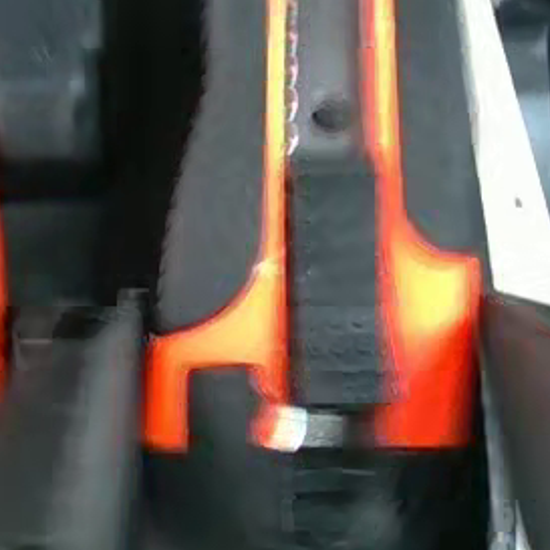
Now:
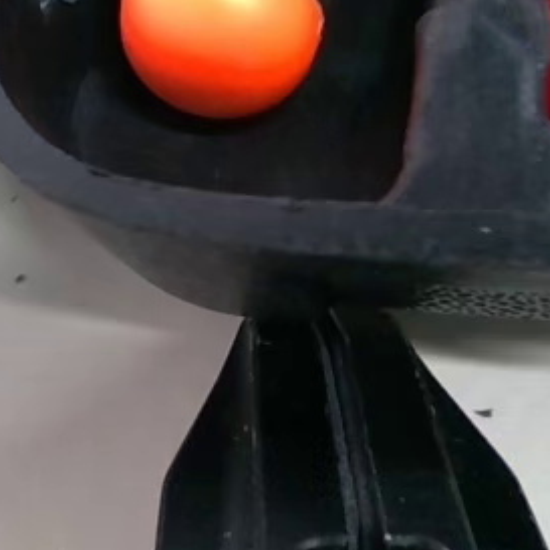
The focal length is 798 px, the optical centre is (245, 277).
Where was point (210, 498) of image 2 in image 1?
on the gripper
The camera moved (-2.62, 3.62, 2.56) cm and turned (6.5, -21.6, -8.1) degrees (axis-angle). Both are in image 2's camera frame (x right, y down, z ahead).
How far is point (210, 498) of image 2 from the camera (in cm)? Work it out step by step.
Same point in image 1: it moves with the camera, so can't triangulate
Depth by eye ~ 6.3 cm
